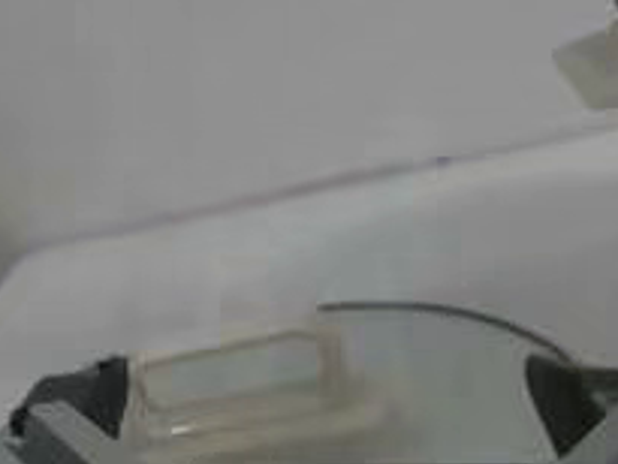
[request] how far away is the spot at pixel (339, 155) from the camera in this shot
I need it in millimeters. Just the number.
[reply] 739
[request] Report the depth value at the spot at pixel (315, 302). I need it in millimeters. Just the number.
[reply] 559
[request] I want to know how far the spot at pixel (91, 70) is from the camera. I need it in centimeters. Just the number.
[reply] 72.2
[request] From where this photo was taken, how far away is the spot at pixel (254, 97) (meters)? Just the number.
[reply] 0.726
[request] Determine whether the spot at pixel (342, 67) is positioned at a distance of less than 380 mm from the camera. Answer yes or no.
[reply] no
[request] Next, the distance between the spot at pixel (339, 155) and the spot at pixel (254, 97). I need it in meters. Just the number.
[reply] 0.076
